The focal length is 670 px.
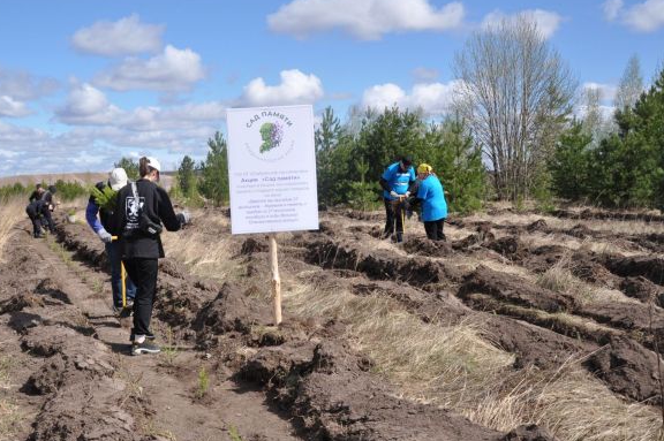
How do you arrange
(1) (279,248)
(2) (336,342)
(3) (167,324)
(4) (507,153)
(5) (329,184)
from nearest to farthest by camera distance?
(2) (336,342), (3) (167,324), (1) (279,248), (5) (329,184), (4) (507,153)

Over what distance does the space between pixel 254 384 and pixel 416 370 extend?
4.75 feet

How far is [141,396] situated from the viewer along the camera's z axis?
5.23 m

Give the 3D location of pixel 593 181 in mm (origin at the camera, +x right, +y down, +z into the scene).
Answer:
(9093, -1366, 23608)

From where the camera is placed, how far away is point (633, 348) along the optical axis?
5.95 meters

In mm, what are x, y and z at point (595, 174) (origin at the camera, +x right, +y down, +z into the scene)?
(9106, -1595, 23437)

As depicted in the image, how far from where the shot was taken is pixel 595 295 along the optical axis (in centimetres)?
918

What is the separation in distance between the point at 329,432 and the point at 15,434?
2.14m

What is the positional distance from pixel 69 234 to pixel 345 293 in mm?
12794

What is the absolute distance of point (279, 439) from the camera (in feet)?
15.5

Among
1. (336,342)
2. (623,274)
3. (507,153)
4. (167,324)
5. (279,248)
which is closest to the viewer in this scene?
(336,342)

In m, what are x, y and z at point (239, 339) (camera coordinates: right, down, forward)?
(-0.96, 1.22, 6.82)

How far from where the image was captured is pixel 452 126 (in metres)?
23.4

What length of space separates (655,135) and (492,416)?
21668mm

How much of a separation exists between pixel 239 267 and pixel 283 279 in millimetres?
1895

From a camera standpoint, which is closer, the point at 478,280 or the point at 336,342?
the point at 336,342

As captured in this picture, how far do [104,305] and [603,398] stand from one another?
271 inches

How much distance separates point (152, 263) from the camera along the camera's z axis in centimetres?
680

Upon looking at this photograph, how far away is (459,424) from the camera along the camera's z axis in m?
4.31

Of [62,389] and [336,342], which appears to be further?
[336,342]

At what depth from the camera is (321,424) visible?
4694 mm

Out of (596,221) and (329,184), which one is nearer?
(596,221)

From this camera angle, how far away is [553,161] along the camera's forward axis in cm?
2608
